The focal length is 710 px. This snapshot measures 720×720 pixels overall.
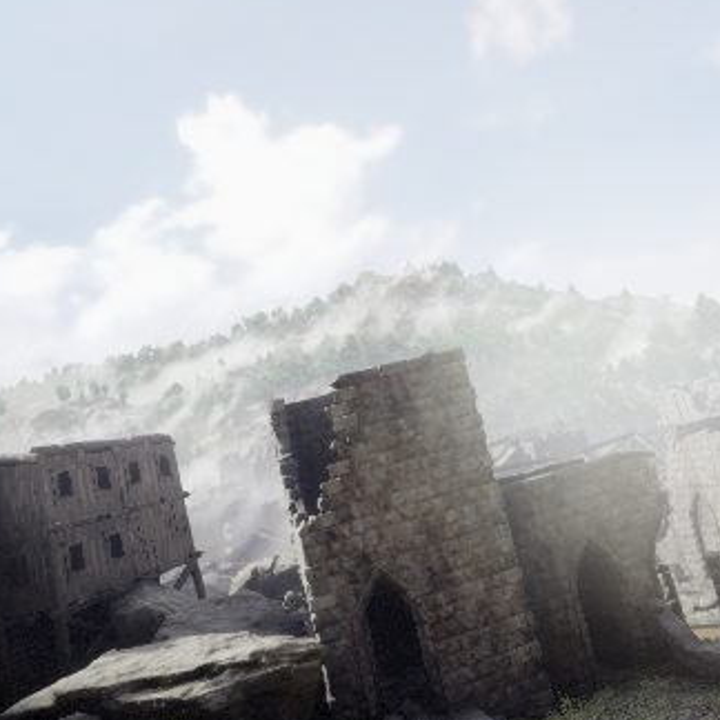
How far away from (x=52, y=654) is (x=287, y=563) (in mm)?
11409

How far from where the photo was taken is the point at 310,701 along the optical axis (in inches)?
762

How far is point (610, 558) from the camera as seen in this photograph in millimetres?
23310

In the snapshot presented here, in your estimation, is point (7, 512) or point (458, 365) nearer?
point (458, 365)

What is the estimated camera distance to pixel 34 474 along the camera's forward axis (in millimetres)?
28704

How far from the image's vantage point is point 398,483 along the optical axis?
856 inches

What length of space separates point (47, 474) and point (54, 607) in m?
4.63

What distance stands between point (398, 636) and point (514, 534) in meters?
6.36

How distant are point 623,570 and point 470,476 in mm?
6193

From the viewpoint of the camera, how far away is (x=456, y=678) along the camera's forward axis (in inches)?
832

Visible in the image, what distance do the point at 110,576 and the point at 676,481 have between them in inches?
1046

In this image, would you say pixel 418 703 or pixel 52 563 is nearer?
pixel 418 703

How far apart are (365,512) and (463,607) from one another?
12.8ft

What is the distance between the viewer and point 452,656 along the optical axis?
21215 millimetres

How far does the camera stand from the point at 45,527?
2812cm

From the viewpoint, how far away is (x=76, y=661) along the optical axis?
31399 mm

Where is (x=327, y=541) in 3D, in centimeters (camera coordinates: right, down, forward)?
(-72, 498, 2127)

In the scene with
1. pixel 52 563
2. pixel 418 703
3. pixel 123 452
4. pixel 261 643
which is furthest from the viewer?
pixel 123 452

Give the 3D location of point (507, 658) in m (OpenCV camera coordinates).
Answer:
(4.40, 8.40, 21.38)

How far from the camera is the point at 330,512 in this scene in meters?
21.4

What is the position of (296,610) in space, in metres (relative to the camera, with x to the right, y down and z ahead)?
(-2.47, 10.83, 34.03)

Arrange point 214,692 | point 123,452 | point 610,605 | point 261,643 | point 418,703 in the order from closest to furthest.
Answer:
point 214,692 < point 261,643 < point 418,703 < point 610,605 < point 123,452

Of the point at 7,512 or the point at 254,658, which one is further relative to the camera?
the point at 7,512
